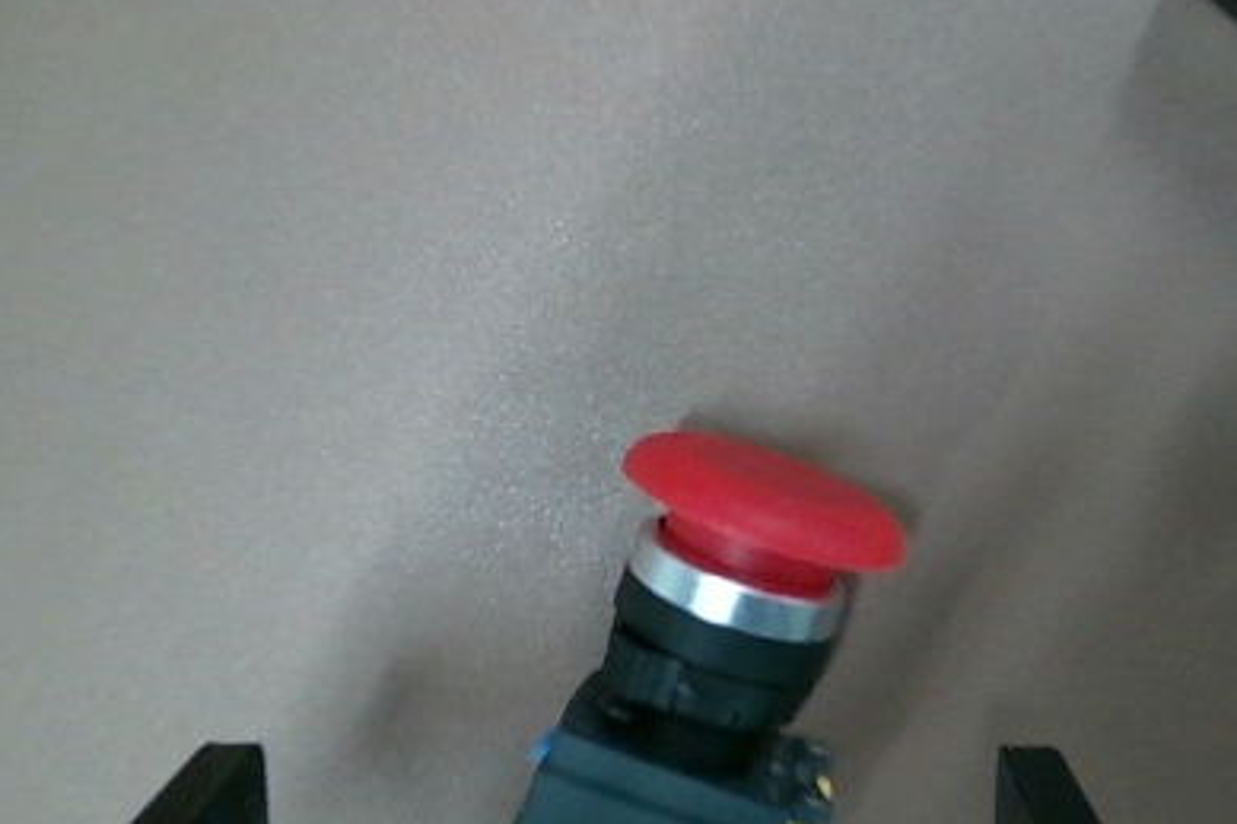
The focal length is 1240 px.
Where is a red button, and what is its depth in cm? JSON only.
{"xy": [755, 516], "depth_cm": 15.1}
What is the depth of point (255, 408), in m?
0.19
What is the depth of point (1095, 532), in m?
0.18
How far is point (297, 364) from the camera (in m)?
0.19
